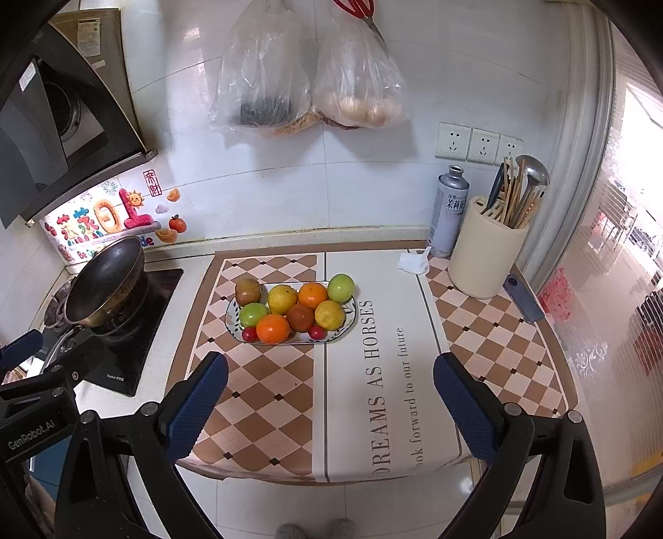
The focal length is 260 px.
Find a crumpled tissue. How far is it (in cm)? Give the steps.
Location: (414, 262)
Edges: (399, 257), (428, 261)
Span in the image = sqrt((428 - 399)**2 + (261 - 257)**2) = 29 px
Physical span ~ 7.4 cm
Depth = focal length * physical span / span in the image = 260 * 7.4 / 29 = 66.3 cm
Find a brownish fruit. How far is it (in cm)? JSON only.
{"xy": [247, 291], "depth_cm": 51.0}
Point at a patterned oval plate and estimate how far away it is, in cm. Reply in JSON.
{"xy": [346, 321], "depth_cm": 50.0}
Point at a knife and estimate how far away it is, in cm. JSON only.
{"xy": [523, 299], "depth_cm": 51.5}
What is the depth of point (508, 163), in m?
0.520
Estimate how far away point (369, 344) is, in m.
0.484
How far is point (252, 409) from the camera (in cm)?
40.0
